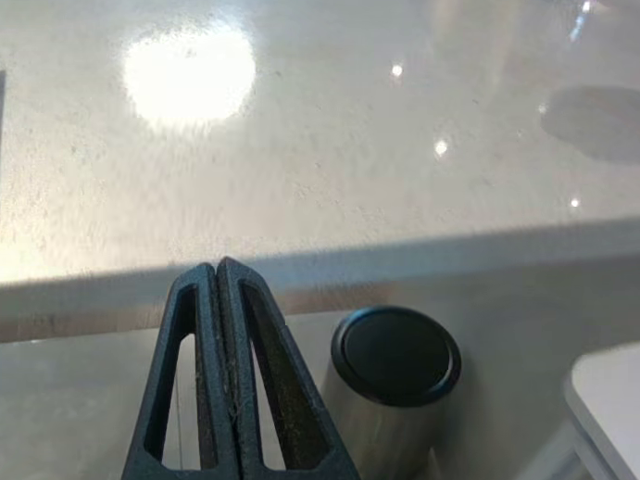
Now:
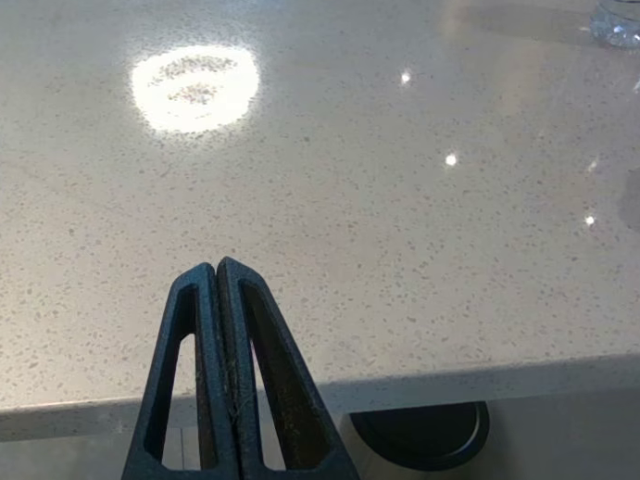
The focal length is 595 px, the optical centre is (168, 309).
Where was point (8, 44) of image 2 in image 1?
[14, 5]
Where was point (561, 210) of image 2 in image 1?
[492, 122]
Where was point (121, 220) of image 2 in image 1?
[116, 139]
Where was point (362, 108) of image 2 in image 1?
[328, 49]
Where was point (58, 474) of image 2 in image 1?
[59, 430]
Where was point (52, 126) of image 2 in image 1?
[55, 69]
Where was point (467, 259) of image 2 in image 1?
[410, 161]
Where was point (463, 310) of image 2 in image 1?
[404, 197]
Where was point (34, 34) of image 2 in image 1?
out of view
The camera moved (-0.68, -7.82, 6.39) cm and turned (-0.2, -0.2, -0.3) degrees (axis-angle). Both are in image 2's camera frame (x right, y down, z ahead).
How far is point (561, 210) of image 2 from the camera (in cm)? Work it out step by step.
In image 1: (492, 122)
Lens distortion: too large to triangulate
Depth ≈ 38.5 cm
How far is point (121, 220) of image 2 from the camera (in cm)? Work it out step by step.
In image 1: (116, 139)
Lens distortion: small
With the camera's turn undone = (116, 139) rotated by (0.2, 0.2, 0.3) degrees = (119, 137)
Parallax in y = 137 − 220 = -83 px
Pixels from centre = 137 − 309 = -172 px
Depth = (focal length × move down − pixels from centre × move ahead) / parallax = (595 × (-7.82) − (-172) × 6.39) / (-83) = (-4652.9 − (-1099.08)) / (-83) = -3553.82 / (-83) = 42.8 cm
